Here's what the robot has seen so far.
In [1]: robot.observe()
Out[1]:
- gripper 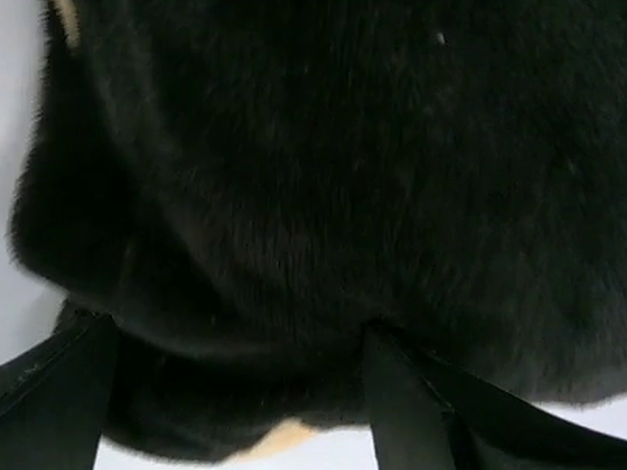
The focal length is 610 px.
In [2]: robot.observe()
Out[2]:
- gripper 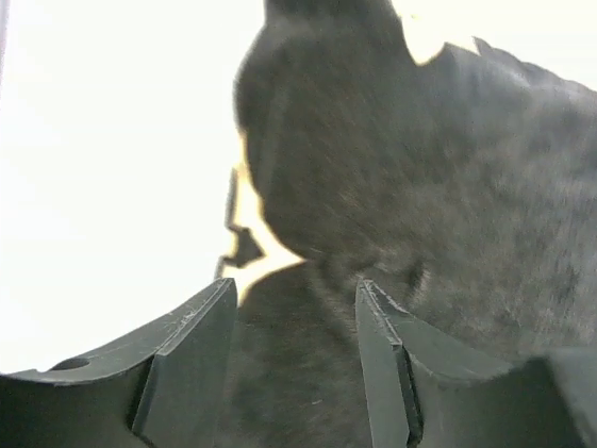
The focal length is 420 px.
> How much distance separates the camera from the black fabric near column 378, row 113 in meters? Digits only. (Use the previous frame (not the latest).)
0.132
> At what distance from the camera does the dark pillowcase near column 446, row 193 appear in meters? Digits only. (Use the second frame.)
0.325
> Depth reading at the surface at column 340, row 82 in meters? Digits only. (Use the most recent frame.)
0.328
